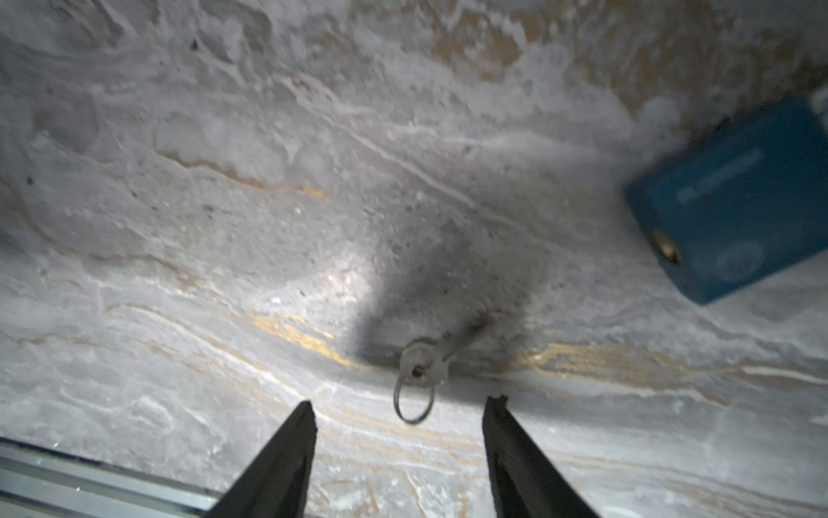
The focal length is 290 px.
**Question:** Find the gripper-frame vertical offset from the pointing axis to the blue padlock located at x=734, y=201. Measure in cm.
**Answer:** up 6.6 cm

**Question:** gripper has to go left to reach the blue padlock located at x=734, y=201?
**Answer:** no

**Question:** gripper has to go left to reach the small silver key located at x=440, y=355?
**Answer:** no

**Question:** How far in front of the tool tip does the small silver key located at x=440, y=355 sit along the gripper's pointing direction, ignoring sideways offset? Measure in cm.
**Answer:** approx. 2.0 cm

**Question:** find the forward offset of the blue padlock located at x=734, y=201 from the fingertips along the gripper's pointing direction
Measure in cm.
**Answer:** approx. 0.5 cm

